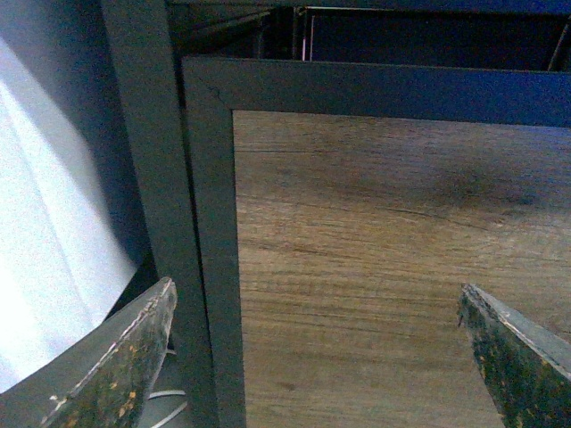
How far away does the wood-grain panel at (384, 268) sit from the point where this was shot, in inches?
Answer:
Around 11.4 inches.
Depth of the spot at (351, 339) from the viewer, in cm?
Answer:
About 33.5 centimetres from the camera.
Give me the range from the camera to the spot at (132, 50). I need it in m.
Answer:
0.209 metres.
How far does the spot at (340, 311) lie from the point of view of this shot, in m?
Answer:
Approximately 0.318 metres.
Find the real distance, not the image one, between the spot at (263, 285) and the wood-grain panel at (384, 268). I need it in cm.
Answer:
It's about 10.2 centimetres.
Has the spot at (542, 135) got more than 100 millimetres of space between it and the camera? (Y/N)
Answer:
Y.
